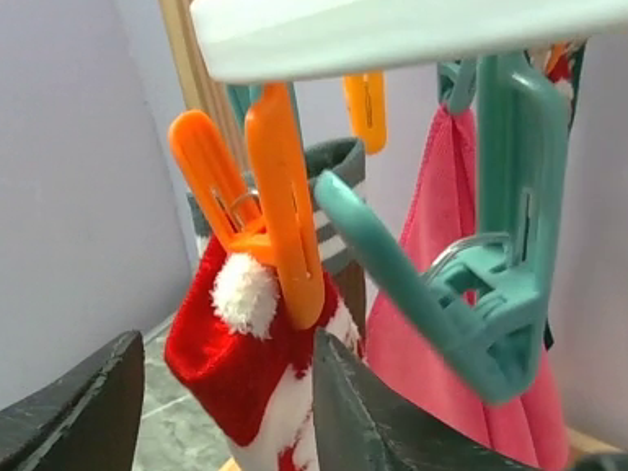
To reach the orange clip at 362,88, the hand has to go right.
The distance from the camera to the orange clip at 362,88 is two hundred eighty-four millimetres.
